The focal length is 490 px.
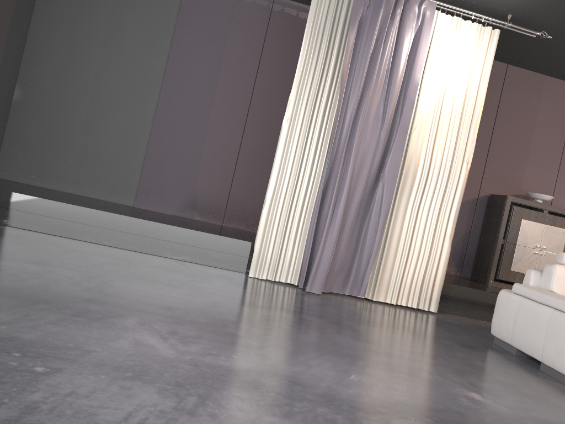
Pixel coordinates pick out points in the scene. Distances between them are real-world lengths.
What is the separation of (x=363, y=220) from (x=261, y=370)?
101 inches

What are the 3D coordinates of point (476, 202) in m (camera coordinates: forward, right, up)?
(6.05, 2.40, -0.18)

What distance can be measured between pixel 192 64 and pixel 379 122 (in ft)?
7.53

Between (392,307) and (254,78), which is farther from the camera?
(254,78)

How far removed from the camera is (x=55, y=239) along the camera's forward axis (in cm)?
415

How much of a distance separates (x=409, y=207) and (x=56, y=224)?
10.7ft

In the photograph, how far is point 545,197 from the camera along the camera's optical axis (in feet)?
19.1

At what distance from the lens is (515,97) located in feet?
20.0

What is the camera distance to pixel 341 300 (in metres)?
4.38

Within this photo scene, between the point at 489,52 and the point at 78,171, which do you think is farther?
the point at 78,171

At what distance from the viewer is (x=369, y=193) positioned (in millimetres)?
4575

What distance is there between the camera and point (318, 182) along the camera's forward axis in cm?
453

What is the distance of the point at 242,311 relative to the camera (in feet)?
10.6

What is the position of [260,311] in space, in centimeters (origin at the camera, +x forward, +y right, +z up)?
(331, -15, -84)

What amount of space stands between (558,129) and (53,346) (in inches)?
247

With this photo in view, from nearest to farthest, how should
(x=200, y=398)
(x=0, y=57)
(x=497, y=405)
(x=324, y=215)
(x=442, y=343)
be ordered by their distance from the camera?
(x=200, y=398) → (x=497, y=405) → (x=442, y=343) → (x=324, y=215) → (x=0, y=57)

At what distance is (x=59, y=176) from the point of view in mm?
5310

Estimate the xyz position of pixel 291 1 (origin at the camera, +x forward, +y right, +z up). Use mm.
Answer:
(5631, 105, 2147)

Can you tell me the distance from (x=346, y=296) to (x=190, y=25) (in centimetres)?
338

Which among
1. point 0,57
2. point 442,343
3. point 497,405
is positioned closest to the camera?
point 497,405

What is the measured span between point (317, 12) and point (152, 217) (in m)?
2.51

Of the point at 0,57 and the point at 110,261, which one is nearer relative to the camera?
the point at 110,261

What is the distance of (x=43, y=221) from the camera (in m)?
4.32
